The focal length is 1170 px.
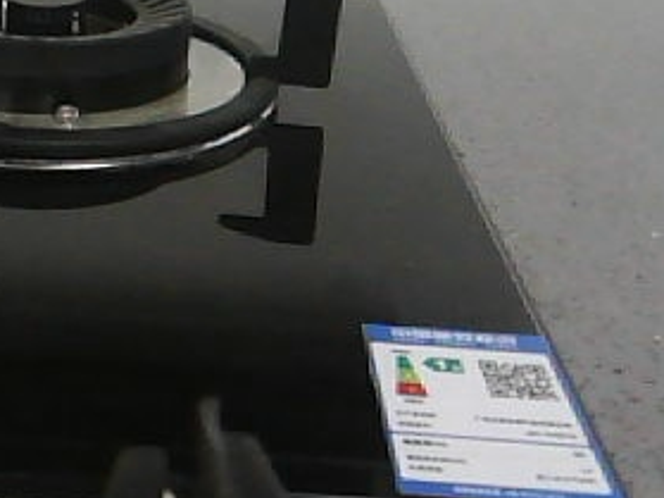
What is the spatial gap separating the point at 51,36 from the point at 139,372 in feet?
0.538

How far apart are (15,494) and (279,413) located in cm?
6.2

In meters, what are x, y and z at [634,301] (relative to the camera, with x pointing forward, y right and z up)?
(0.350, 0.085, -0.015)

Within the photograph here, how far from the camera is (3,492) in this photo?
9.14 inches

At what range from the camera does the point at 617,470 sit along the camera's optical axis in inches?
10.78

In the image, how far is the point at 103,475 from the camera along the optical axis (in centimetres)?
23.6

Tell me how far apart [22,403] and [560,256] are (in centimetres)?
18.4

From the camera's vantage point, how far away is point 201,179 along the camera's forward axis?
37.5 centimetres

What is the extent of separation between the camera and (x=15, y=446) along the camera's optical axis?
0.241m

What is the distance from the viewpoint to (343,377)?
0.280 meters

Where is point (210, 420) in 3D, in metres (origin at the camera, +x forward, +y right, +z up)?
(0.245, -0.025, -0.036)

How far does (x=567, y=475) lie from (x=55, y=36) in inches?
9.00

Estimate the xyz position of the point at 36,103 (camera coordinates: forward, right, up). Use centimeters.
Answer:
(38.6, -9.9, 4.9)

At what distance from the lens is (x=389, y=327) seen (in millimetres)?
303

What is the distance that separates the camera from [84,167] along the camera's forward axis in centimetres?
36.7

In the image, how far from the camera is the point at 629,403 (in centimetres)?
30.1
